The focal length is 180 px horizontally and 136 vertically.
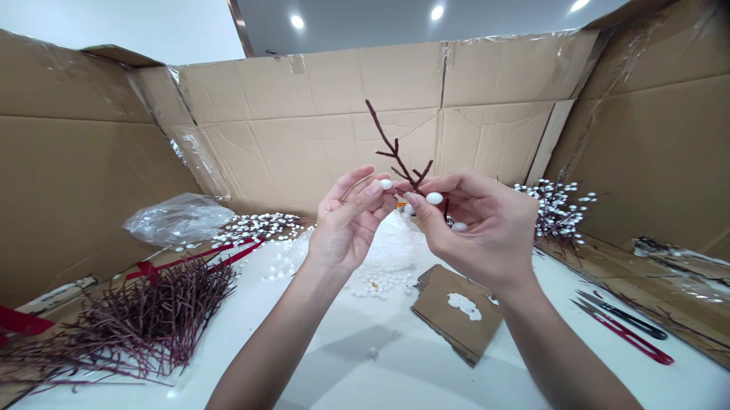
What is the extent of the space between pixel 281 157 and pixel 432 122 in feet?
1.593

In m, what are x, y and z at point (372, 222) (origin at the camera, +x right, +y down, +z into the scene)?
(0.001, 0.026, 0.180)

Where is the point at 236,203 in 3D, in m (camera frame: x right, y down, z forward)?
(-0.515, 0.006, 0.704)

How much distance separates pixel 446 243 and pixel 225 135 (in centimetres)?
72.2

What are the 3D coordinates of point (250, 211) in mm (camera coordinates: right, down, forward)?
(-484, 49, 735)

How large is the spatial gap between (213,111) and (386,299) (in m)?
0.770

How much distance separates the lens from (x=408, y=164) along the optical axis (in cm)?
60.4

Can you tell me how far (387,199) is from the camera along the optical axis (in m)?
0.158

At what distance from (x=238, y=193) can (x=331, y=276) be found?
0.697 metres

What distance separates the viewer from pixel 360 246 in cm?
16.8

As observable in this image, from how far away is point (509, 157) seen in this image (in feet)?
1.928

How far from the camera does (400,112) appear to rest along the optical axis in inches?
20.44

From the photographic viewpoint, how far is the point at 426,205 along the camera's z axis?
0.425 ft

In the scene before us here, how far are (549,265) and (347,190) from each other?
506 millimetres

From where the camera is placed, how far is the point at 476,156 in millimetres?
589

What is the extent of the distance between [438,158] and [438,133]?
0.317 ft

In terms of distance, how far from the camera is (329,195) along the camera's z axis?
0.591 feet

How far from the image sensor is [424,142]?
559 mm
